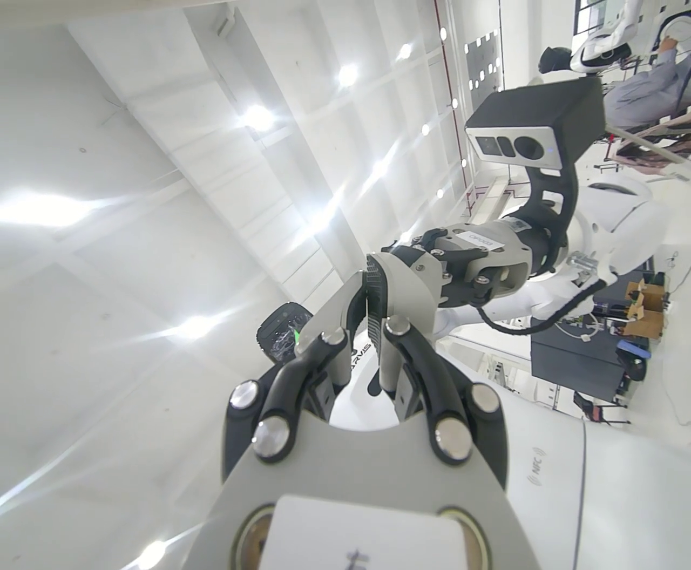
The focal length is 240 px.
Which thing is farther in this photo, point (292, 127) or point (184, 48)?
point (292, 127)

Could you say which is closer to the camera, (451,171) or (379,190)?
(379,190)

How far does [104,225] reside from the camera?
3.119 meters

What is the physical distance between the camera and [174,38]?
3066mm

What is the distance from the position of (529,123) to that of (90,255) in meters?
4.589

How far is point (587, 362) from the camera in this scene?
3.989 metres

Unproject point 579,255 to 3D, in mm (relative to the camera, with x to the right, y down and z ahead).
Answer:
(179, -10, 202)

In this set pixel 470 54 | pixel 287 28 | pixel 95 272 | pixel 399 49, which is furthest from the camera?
pixel 470 54

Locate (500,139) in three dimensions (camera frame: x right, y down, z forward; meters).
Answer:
(0.086, -0.081, 0.154)

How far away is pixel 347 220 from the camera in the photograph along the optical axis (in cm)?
505.2

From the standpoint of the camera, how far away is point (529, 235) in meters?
0.197

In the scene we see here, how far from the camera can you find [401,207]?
6002mm

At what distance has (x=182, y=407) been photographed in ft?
11.291

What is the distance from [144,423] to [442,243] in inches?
186.32

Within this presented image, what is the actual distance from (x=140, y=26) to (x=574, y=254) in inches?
191.31

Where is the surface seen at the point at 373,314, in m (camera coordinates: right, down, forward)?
(0.004, 0.023, 0.116)

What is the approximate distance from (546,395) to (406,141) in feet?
21.550

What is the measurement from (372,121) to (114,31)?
3.893 m

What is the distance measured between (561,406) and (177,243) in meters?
7.693

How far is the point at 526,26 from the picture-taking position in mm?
5239

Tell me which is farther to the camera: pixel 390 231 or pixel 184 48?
pixel 390 231

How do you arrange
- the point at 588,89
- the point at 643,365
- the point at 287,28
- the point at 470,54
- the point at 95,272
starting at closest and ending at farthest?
1. the point at 588,89
2. the point at 95,272
3. the point at 643,365
4. the point at 287,28
5. the point at 470,54

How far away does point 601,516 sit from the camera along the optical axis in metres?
0.233
